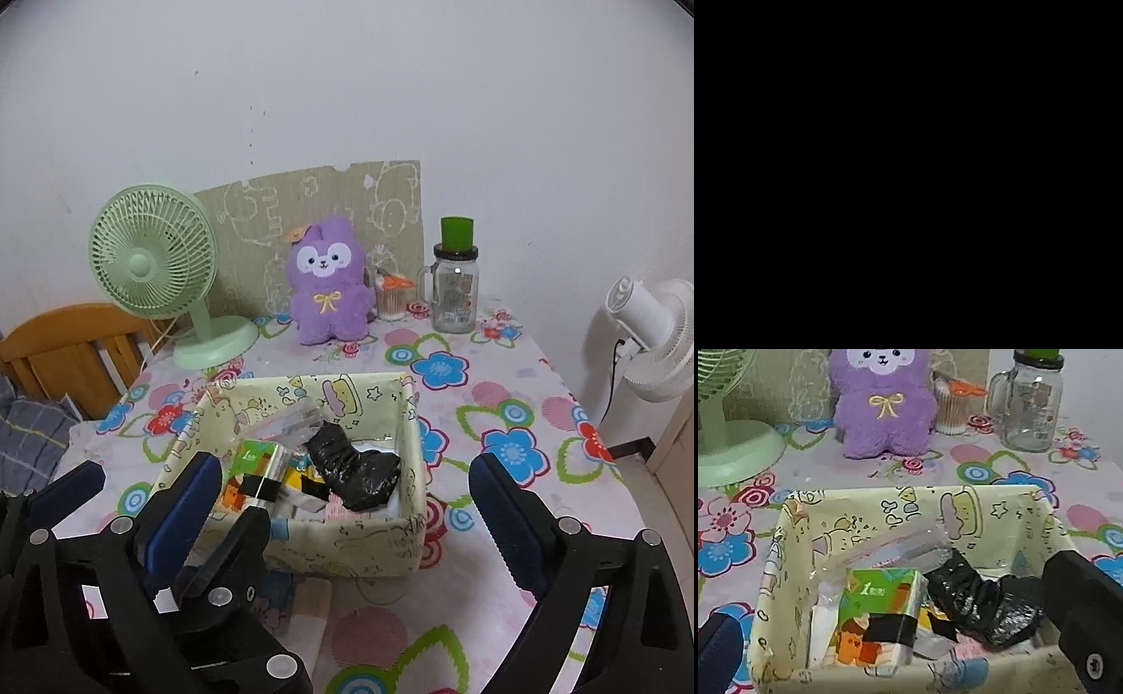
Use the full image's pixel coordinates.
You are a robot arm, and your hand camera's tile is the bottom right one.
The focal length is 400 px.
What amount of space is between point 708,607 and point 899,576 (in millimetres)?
191

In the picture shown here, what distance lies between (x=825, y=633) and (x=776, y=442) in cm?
34.2

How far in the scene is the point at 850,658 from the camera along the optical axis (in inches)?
8.71

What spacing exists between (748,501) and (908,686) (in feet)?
1.130

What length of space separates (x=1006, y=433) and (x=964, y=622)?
35.3cm

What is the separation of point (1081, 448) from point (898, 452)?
28.7cm

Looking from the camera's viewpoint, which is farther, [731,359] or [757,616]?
[731,359]

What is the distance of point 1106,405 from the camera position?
2.243 feet

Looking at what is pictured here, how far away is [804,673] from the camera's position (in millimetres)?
168

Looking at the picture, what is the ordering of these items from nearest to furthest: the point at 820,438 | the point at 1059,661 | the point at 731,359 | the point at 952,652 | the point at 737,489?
the point at 1059,661
the point at 952,652
the point at 731,359
the point at 737,489
the point at 820,438

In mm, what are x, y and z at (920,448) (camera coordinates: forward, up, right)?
(527, 97, 13)

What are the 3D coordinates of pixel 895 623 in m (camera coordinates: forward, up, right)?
(0.223, -0.059, -0.008)

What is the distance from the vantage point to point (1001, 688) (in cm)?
18.8

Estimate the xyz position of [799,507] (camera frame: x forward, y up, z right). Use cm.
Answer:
(28.2, 1.0, -8.0)

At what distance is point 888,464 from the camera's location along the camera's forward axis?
513 millimetres

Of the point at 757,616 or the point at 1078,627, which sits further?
the point at 757,616

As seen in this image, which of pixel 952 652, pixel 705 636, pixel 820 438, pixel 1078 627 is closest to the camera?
pixel 1078 627

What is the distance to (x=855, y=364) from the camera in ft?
1.619

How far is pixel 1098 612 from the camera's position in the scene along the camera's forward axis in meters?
0.074

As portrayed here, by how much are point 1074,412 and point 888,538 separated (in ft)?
1.802

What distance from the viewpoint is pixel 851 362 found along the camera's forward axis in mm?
495

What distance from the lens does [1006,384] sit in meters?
0.528
